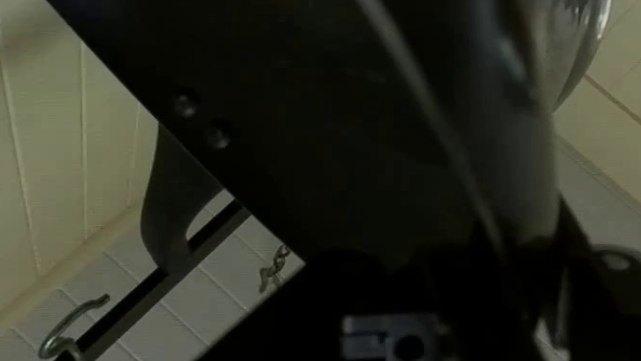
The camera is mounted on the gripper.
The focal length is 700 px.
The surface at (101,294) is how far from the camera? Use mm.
1107 millimeters.

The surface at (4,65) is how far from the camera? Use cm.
61.8 centimeters.

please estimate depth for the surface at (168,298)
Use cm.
111.9 centimeters.

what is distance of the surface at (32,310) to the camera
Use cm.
107.9 centimeters.

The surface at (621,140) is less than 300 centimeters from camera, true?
Yep.

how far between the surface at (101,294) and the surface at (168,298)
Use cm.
9.8 centimeters.

